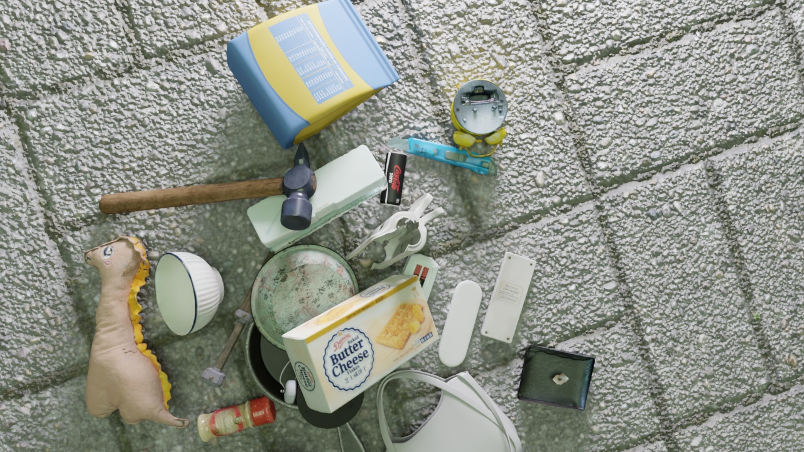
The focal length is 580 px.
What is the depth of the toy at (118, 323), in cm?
82.2
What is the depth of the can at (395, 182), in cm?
87.4
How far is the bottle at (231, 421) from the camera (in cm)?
84.9
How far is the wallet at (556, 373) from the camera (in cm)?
90.1
